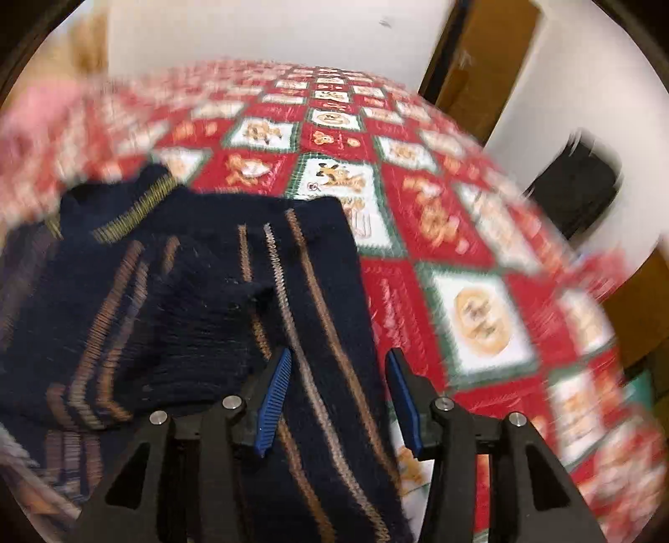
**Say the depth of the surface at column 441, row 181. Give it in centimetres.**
27.1 centimetres

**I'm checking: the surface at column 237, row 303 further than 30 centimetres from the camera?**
No

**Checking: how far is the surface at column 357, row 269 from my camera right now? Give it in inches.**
5.7 inches

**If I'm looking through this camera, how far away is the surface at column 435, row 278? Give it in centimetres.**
17.7 centimetres

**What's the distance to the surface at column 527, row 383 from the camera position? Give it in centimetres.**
13.7 centimetres

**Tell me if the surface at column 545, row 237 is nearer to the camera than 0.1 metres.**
No

